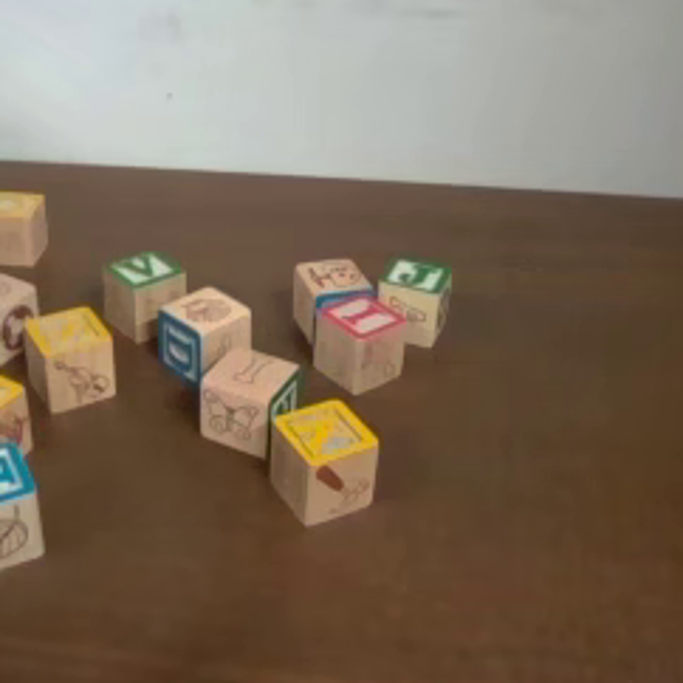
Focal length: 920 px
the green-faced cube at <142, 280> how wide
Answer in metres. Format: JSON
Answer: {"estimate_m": 0.036}
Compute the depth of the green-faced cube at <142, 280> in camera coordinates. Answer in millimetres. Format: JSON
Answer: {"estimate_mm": 434}
